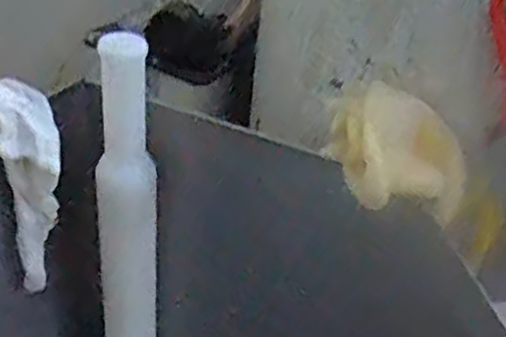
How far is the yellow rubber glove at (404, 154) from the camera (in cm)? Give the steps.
Opposite edges: (378, 81), (378, 210)
Actual size: about 9.7 cm
Apparent size = 210 - 81 = 129 px
Focal length: about 700 px
Depth = focal length * actual size / apparent size = 700 * 9.7 / 129 = 52.6 cm
